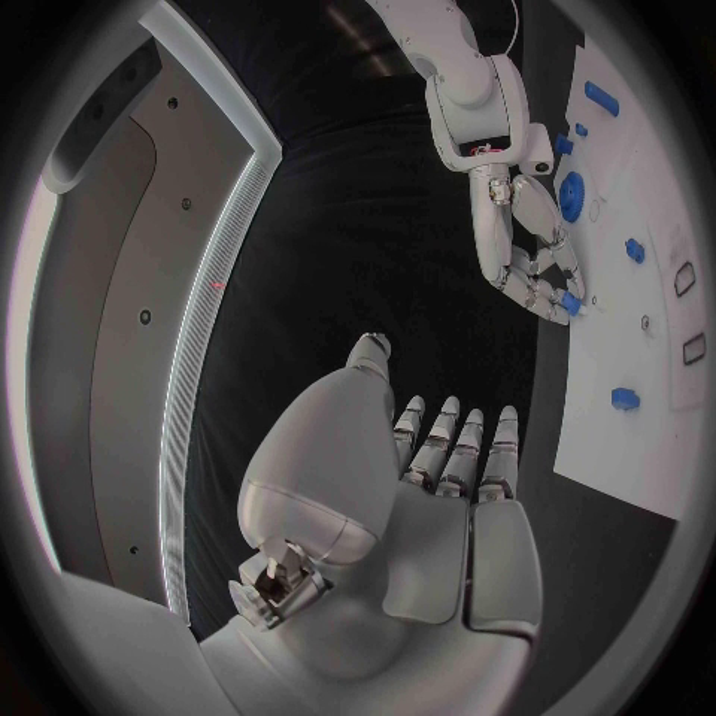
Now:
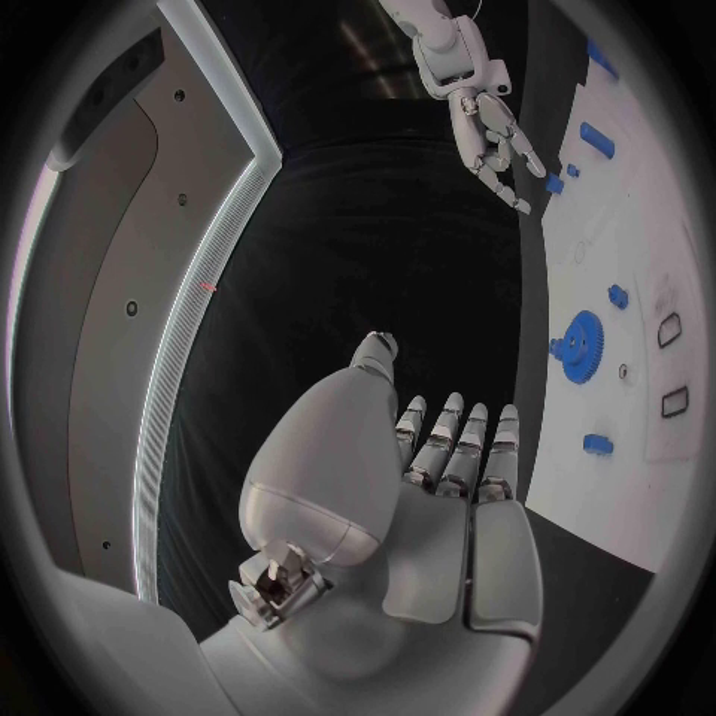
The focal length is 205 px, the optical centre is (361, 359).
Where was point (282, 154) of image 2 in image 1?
[282, 146]
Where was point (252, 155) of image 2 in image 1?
[252, 151]
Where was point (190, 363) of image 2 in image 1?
[207, 363]
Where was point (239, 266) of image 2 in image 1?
[248, 262]
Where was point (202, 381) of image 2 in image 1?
[220, 379]
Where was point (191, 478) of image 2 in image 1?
[215, 475]
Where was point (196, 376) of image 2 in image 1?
[213, 375]
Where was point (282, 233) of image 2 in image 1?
[289, 224]
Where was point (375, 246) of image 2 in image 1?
[384, 227]
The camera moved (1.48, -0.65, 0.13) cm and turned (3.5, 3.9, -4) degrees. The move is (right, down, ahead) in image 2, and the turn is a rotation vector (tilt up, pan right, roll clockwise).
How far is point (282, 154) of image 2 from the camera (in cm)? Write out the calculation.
Match in image 1: (282, 146)
Lens distortion: too large to triangulate
Estimated depth ≈ 120.1 cm
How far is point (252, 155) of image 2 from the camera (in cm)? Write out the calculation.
Match in image 1: (252, 151)
Lens distortion: too large to triangulate
Estimated depth ≈ 104.9 cm
